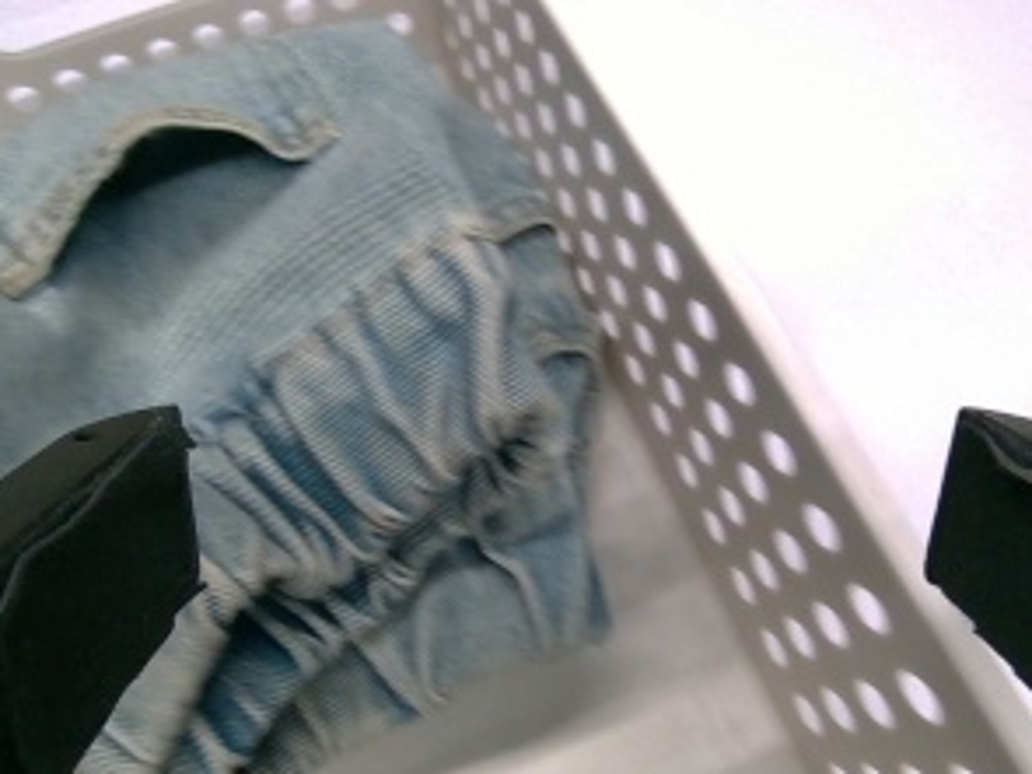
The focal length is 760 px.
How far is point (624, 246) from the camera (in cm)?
17.2
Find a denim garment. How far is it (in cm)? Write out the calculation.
Position in the image: (250, 243)
Edges: (68, 104), (366, 738)
Size in the image = sqrt((366 - 68)^2 + (738 - 104)^2) = 701 px
Physical size: about 16.8 cm
Distance from the camera = focal length * physical size / size in the image = 760 * 16.8 / 701 = 18.2 cm
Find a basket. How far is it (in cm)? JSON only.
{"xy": [876, 740], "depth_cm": 13.9}
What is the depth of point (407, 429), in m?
0.151
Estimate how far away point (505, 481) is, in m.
0.157
